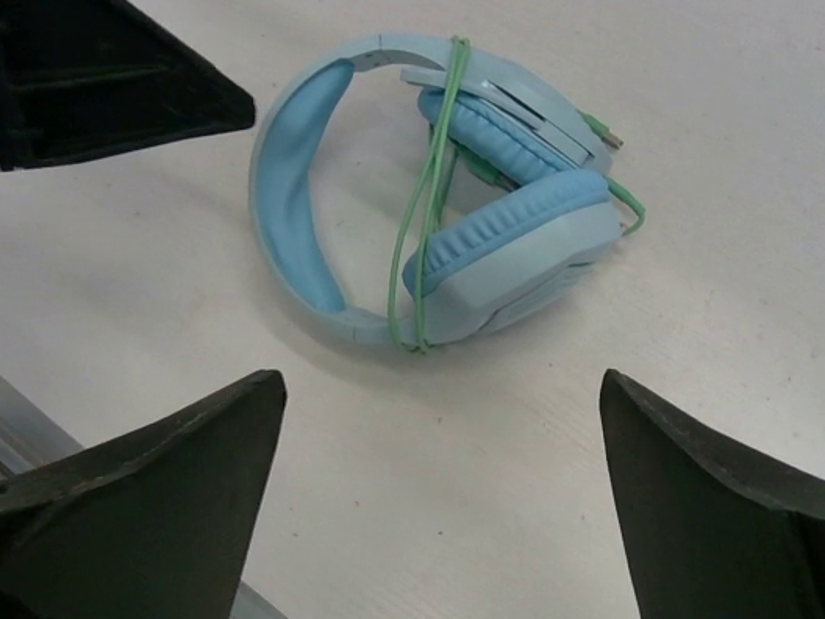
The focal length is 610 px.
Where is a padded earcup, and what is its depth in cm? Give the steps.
Position in the image: (488, 228)
Endpoints: (424, 266), (601, 176)
Size in pixels = √((601 - 424)² + (266 - 176)²) = 199 px
True size ≈ 9.7 cm
Distance from the camera = focal length · true size / size in pixels = 610 · 9.7 / 199 = 29.7 cm
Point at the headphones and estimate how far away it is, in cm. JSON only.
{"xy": [485, 271], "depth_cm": 28.3}
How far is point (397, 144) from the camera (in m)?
0.415
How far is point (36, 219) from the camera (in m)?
0.421
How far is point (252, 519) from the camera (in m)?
0.132
